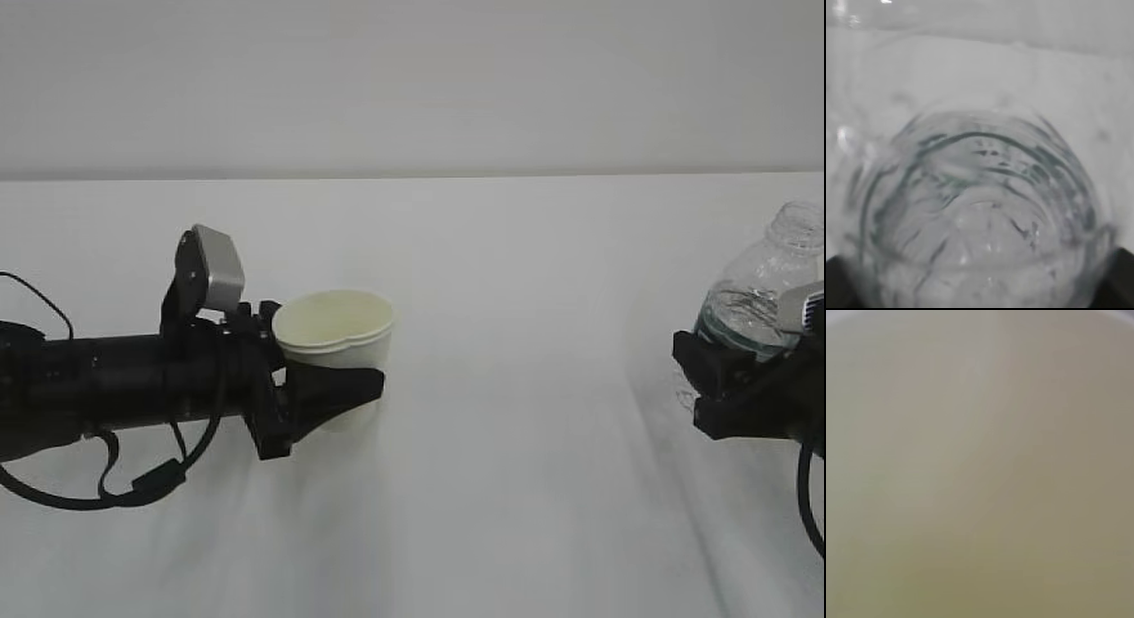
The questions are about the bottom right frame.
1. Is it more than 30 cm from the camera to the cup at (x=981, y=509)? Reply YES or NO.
NO
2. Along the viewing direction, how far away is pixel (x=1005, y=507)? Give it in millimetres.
130
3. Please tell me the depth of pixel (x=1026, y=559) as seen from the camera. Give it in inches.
5.3
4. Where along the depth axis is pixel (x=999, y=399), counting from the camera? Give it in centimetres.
11.7
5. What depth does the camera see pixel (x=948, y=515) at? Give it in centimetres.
13.2
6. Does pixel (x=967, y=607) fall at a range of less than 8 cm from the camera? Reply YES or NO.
NO
